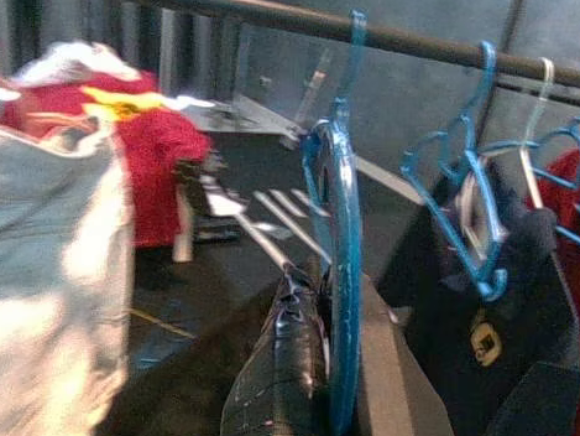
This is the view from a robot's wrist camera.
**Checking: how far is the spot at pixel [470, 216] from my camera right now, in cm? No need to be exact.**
53 cm

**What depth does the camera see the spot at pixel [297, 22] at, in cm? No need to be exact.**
38 cm

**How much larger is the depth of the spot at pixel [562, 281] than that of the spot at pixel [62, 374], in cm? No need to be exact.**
6 cm

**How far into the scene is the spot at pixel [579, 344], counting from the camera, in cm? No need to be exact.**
41 cm

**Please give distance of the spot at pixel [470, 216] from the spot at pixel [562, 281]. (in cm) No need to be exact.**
13 cm

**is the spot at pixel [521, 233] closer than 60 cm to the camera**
yes

